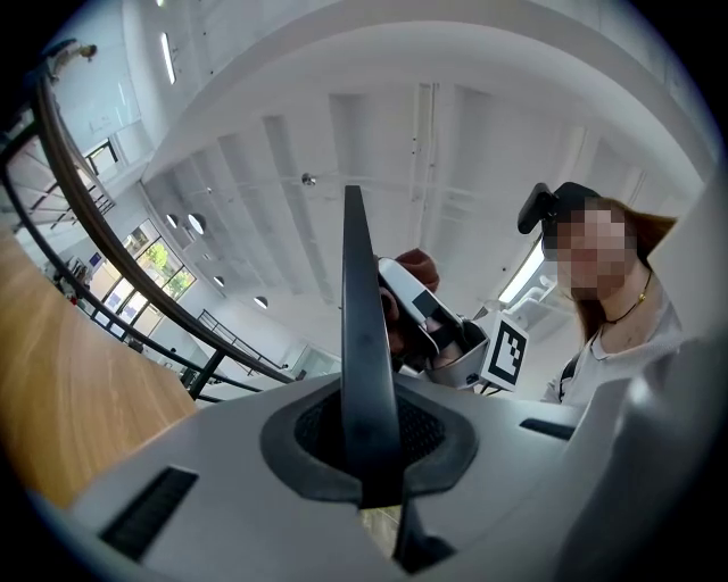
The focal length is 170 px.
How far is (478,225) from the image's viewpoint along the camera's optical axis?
85.38 inches

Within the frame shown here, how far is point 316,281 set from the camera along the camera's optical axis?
5.225 meters

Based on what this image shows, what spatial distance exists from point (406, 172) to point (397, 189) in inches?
11.53

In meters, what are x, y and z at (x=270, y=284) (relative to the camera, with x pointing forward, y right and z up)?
(6.409, -3.704, 0.189)

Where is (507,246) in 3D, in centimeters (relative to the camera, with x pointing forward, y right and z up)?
(213.2, 219.7, 66.0)

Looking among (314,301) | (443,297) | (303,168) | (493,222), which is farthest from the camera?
(314,301)

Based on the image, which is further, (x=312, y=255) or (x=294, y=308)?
(x=294, y=308)

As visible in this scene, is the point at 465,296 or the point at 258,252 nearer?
the point at 465,296

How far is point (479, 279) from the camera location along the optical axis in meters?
2.801

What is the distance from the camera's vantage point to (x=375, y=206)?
2.721 meters

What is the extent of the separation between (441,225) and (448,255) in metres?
0.569

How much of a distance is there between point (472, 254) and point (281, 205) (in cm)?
406.5

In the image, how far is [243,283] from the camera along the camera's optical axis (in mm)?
6606

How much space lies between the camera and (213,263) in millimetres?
5973

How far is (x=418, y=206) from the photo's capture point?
237.9 centimetres

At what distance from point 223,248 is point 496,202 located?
815.4 cm

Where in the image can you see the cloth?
[419, 273]

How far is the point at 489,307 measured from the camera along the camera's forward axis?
2.303m
